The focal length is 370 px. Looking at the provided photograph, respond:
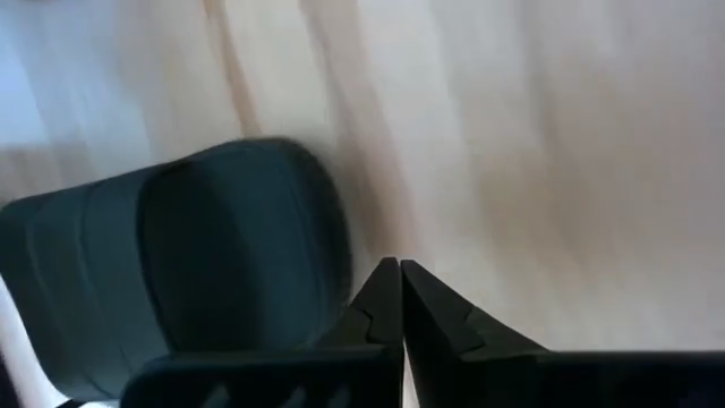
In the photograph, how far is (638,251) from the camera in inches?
4.08

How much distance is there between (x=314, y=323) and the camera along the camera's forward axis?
0.492 ft

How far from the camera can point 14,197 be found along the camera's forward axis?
1.034ft

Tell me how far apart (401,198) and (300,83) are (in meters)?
0.062

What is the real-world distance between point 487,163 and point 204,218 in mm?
114

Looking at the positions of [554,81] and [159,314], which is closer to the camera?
[554,81]

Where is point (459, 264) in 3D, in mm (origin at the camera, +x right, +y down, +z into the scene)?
(33, 20, 131)

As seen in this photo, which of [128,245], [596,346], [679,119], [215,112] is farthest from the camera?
[215,112]

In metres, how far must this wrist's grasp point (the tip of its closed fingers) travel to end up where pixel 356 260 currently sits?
0.045

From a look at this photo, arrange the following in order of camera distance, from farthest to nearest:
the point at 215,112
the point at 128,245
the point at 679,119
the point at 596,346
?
the point at 215,112 → the point at 128,245 → the point at 596,346 → the point at 679,119

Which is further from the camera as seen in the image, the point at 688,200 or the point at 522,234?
the point at 522,234

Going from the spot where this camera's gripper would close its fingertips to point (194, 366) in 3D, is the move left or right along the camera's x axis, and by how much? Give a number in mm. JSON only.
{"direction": "left", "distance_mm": 27}

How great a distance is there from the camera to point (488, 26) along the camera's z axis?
4.31 inches

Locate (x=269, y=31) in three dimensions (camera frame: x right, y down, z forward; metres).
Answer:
(-0.039, -0.072, 0.148)

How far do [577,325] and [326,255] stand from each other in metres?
0.091

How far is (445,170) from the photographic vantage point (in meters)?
0.126

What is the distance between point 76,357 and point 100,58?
0.161 m

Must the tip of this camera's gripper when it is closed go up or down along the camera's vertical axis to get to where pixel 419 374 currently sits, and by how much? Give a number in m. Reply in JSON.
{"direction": "down", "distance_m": 0.019}

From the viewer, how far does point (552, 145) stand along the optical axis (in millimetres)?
108

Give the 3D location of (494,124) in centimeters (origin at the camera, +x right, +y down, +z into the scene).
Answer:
(4.0, -2.6, 11.5)

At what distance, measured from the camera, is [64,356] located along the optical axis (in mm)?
174

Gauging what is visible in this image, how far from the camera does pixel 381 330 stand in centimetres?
6.4

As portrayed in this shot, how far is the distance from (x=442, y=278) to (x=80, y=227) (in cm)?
14.6

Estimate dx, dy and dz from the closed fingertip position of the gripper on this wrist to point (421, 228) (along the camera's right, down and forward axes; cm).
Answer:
(1.1, -1.1, 2.5)

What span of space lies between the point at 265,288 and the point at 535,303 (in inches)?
4.13

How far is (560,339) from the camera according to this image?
0.391 ft
